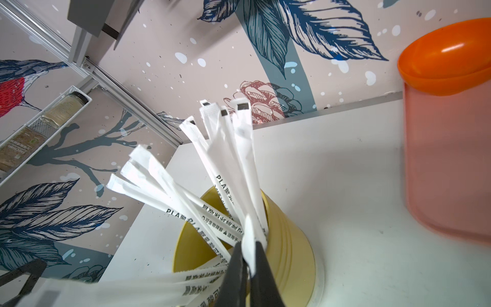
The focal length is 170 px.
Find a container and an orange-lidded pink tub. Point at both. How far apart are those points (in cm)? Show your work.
Container: pixel (289, 255), depth ≈ 14.8 cm
Orange-lidded pink tub: pixel (445, 159), depth ≈ 21.8 cm
Gap across the image ≈ 22.8 cm
Depth gap = 21.8 - 14.8 = 7.0 cm
Straight-line distance = sqrt(gap across the image^2 + depth gap^2) = sqrt(22.8^2 + 7.0^2) = 23.9 cm
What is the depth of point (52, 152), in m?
0.523
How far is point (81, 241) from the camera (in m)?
0.558
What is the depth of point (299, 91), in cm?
42.0
